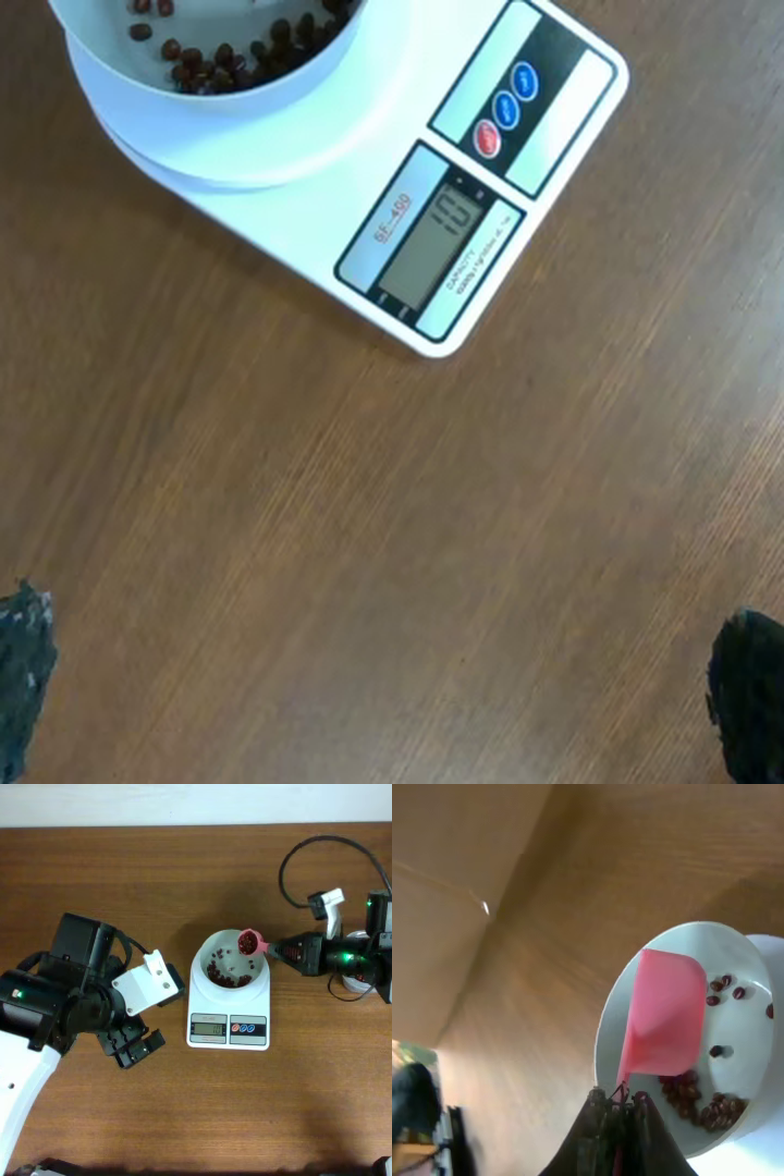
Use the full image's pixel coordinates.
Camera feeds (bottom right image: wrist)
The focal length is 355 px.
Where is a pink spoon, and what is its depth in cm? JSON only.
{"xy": [662, 1018], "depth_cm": 11.0}
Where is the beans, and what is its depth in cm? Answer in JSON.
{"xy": [689, 1101], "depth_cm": 20.5}
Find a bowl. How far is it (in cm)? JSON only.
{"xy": [752, 958], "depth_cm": 16.4}
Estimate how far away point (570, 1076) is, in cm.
39.0
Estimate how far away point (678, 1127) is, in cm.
19.6
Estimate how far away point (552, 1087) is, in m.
0.413
